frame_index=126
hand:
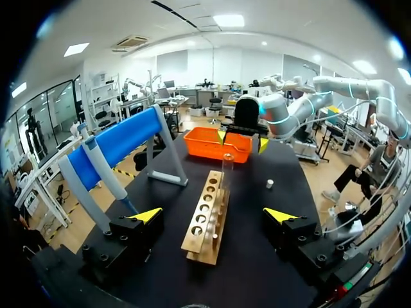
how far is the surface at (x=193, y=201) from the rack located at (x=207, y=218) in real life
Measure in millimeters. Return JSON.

{"result_mm": 151}

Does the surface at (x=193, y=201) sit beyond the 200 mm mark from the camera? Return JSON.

{"result": true}

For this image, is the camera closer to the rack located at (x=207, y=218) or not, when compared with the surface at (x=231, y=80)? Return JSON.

{"result": true}

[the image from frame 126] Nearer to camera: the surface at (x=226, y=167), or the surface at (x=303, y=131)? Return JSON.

{"result": "surface at (x=226, y=167)"}

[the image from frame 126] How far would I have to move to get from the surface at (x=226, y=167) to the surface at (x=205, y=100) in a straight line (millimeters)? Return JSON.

{"result_mm": 4069}

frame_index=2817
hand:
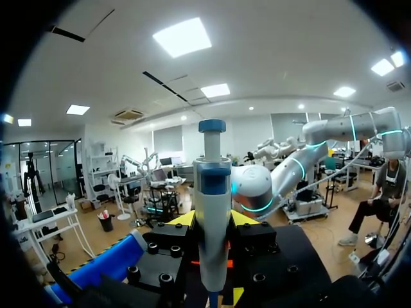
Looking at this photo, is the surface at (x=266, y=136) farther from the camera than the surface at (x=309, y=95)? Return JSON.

{"result": true}

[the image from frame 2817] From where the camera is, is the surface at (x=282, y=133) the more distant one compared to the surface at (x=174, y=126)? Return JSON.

{"result": false}

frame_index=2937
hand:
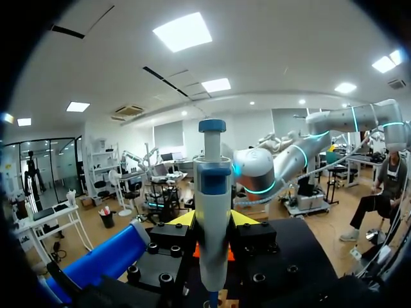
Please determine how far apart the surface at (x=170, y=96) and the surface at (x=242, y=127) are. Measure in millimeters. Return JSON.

{"result_mm": 2913}

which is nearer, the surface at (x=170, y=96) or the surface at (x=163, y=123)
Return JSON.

{"result": "surface at (x=170, y=96)"}

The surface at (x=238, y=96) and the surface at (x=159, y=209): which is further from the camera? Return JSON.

{"result": "surface at (x=238, y=96)"}

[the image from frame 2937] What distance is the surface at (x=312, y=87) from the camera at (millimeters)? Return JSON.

{"result_mm": 2496}

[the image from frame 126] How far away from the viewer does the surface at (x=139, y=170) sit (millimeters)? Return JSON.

{"result_mm": 1175}

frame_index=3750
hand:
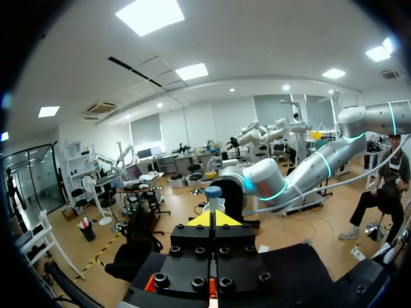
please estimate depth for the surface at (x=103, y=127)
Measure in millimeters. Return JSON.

{"result_mm": 3921}

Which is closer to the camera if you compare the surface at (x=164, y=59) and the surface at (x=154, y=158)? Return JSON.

{"result": "surface at (x=164, y=59)"}

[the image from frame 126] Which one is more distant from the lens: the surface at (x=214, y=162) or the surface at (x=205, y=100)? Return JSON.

{"result": "surface at (x=205, y=100)"}

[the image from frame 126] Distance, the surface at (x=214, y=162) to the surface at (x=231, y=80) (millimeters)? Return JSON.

{"result_mm": 4866}

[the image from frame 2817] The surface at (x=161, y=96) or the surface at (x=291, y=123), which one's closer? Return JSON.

{"result": "surface at (x=161, y=96)"}

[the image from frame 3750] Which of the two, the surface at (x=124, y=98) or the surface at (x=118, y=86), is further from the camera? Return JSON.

{"result": "surface at (x=124, y=98)"}

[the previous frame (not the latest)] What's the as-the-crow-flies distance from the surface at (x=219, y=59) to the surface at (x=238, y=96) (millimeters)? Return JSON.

{"result_mm": 1717}

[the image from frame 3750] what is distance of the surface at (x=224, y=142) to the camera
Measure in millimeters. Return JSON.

{"result_mm": 4829}

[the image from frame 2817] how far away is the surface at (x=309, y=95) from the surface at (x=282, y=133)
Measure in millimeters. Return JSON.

{"result_mm": 2085}

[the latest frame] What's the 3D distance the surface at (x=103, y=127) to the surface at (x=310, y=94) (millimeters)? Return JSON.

{"result_mm": 8302}

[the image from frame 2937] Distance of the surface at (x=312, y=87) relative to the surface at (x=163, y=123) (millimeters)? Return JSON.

{"result_mm": 5888}

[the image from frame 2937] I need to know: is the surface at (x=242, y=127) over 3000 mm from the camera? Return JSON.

{"result": true}

